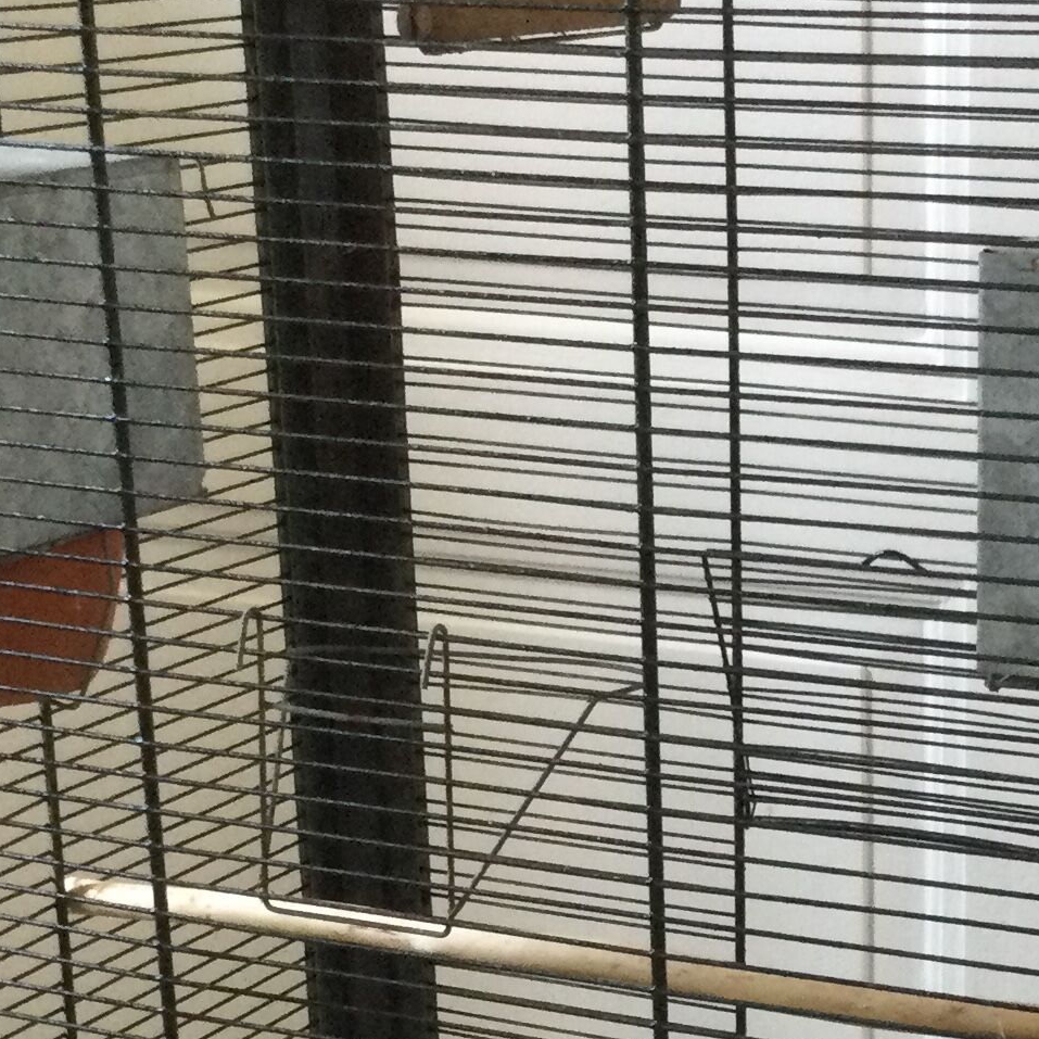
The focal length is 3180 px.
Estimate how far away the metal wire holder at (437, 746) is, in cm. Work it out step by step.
Edges: (251, 696), (633, 696)
Actual size ~ 11.4 cm
Size in the image = 633 - 251 = 382 px
Distance from the camera = focal length * actual size / size in the image = 3180 * 11.4 / 382 = 94.9 cm
